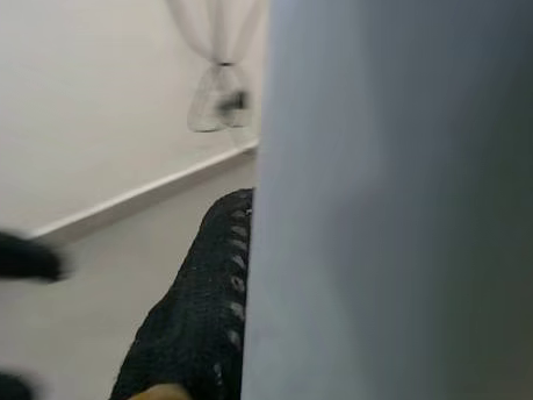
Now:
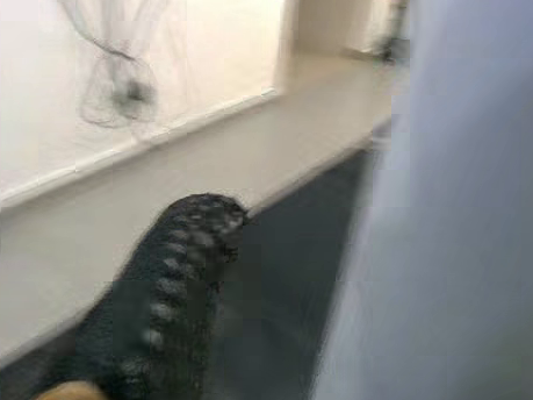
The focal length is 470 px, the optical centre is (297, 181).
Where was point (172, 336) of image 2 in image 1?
on the gripper
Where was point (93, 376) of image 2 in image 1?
on the gripper
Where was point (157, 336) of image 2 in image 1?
on the gripper
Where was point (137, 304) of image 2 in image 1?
on the gripper
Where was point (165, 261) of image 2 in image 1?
on the gripper
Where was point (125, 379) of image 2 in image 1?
on the gripper
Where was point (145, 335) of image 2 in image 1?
on the gripper
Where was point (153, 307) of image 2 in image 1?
on the gripper
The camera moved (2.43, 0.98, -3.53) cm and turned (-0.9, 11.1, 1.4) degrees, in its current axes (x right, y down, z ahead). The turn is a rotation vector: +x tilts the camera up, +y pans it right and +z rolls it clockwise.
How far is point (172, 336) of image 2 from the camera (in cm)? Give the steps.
In image 1: it moves with the camera, so can't triangulate
Depth ≈ 6.6 cm
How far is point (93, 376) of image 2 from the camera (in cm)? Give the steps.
In image 1: it moves with the camera, so can't triangulate
Depth ≈ 6.2 cm
